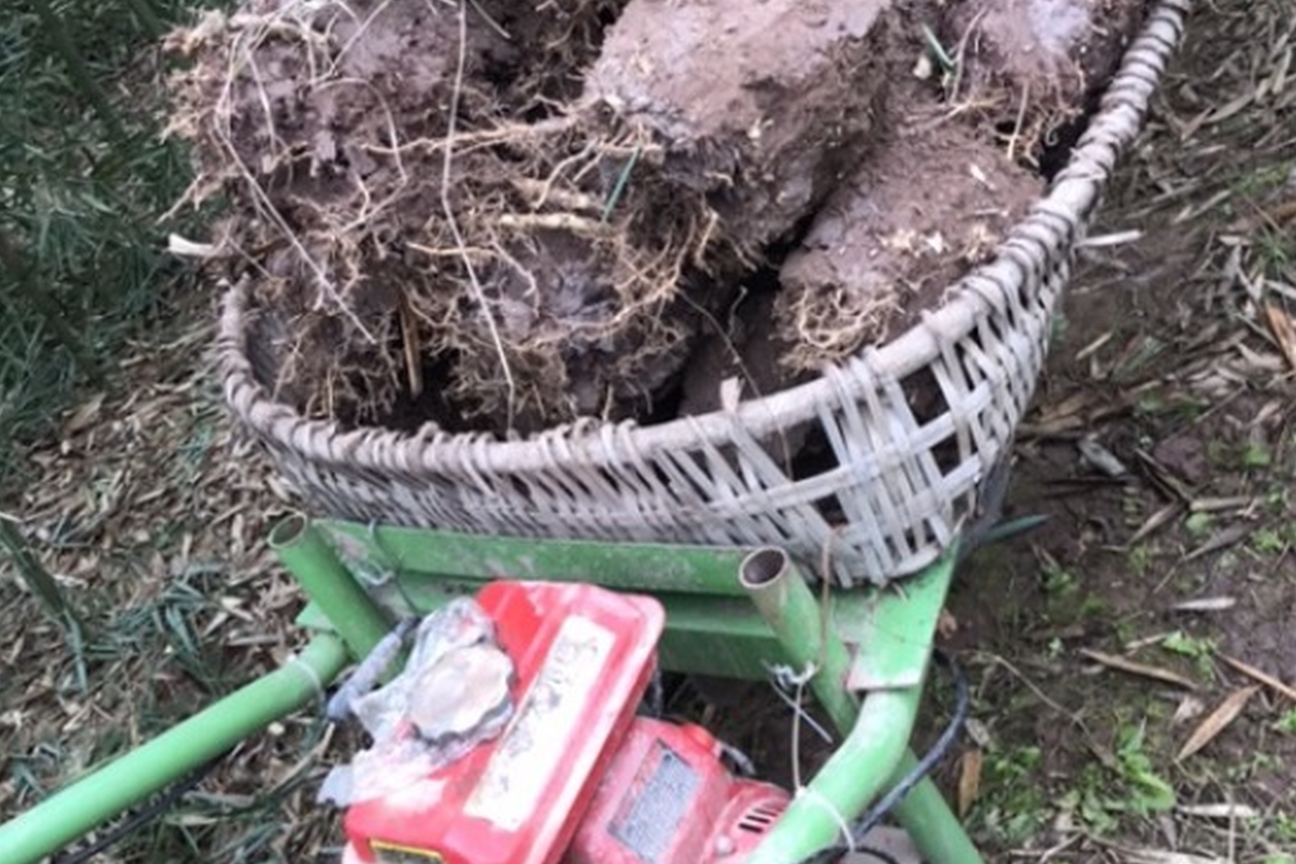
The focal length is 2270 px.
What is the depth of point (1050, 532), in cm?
209.2
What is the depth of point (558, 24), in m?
1.777
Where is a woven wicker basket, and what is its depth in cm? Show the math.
Pixel: (836, 421)
Edges: (321, 511), (1178, 34)
Size in pixels = √((1178 − 321)² + (511 − 34)²) = 981 px
Real size ≈ 69.4 cm
Distance from the camera = focal length × real size ÷ size in pixels = 2270 × 69.4 ÷ 981 = 160.6 cm
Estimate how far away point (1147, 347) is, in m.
2.225
